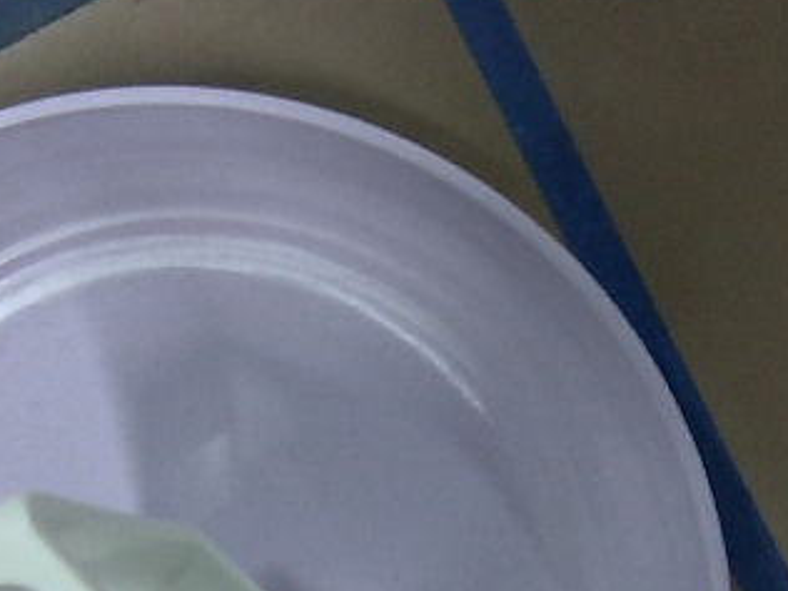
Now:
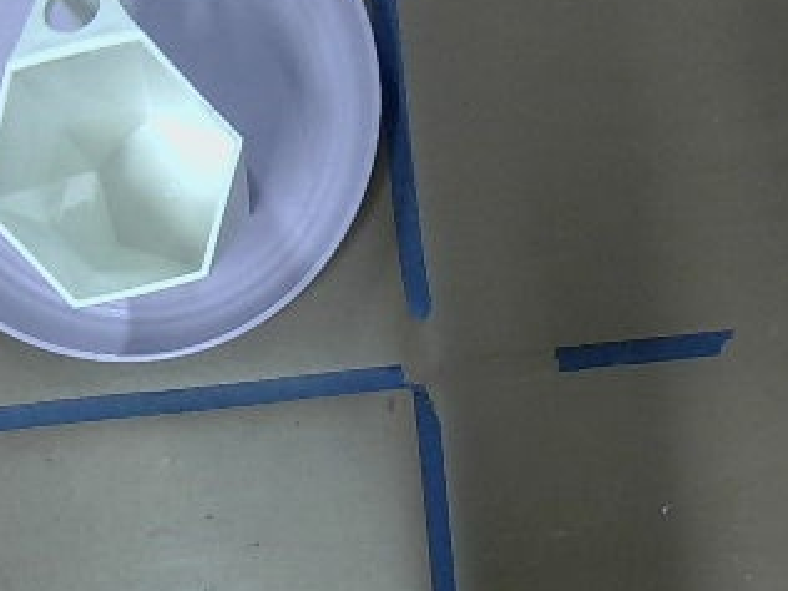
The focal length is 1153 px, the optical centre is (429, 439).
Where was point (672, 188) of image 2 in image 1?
out of view
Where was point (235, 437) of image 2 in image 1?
out of view
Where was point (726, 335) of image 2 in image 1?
out of view
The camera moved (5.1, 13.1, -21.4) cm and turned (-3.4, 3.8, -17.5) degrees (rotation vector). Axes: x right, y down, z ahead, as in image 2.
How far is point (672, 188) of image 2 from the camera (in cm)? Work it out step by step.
In image 1: out of view, so can't triangulate
Depth ≈ 47.2 cm
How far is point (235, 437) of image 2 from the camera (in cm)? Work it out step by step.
In image 1: out of view, so can't triangulate
Depth ≈ 48.4 cm
